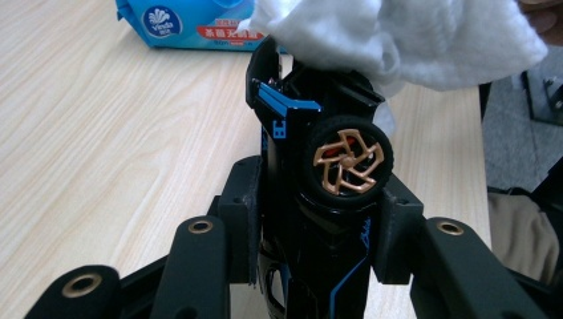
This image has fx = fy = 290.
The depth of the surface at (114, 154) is 22 centimetres.
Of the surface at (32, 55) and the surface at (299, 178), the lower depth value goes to the surface at (299, 178).
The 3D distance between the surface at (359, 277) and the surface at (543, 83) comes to 147 centimetres.
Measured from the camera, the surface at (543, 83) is 111 centimetres away.
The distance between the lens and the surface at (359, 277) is 8 centimetres.
